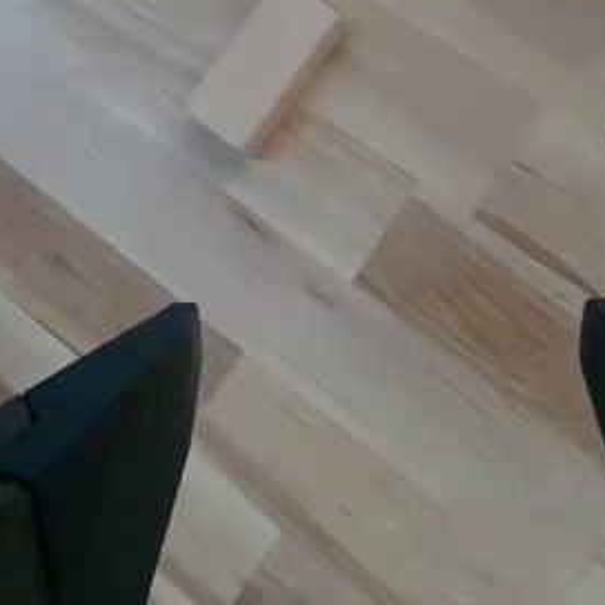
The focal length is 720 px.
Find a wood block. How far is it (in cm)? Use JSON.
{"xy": [283, 41], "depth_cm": 26.2}
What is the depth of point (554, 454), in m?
0.243
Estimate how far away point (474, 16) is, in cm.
26.1
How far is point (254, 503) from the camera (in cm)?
26.5
